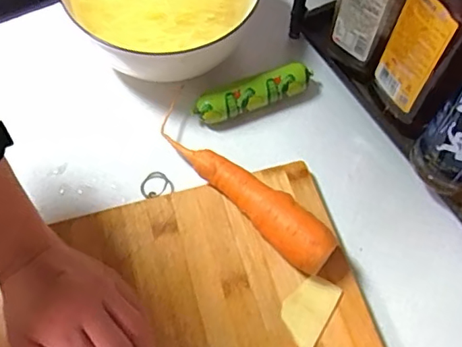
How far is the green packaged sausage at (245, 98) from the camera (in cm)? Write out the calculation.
Opposite edges: (194, 113), (311, 72)
Physical size ≈ 12.7 cm
Size in the image = √((311 - 194)² + (113 - 72)²) = 124 px
Focal length ≈ 540 px
Depth = focal length · physical size / size in the image = 540 · 12.7 / 124 = 55.3 cm
